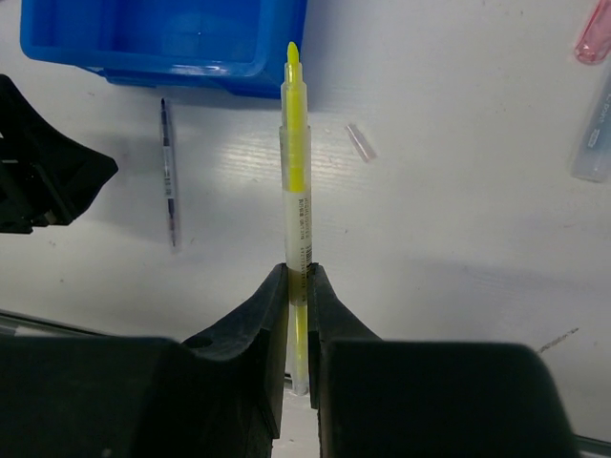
**Question:** How far off is the blue tray @ (x=163, y=39) from whoever took this picture? Tell me briefly.
**Answer:** I'd say 0.34 meters.

**Question:** How far is the yellow pen @ (x=297, y=162) from where the picture was taken? Tell me briefly.
**Answer:** The depth is 0.12 meters.

**Question:** Which is nearer to us in this shot, the spot at (x=274, y=36) or the spot at (x=303, y=128)? Tell me briefly.
**Answer:** It's the spot at (x=303, y=128).

**Question:** What's the range from the camera to the spot at (x=551, y=227)? Tell me briefly.
**Answer:** The camera is 0.28 meters from the spot at (x=551, y=227).

**Question:** Estimate the camera's range to the spot at (x=184, y=291). Tell me briefly.
**Answer:** 0.36 meters.

**Question:** Report the depth value at the spot at (x=594, y=270). Tell me briefly.
**Answer:** Depth: 0.28 meters.

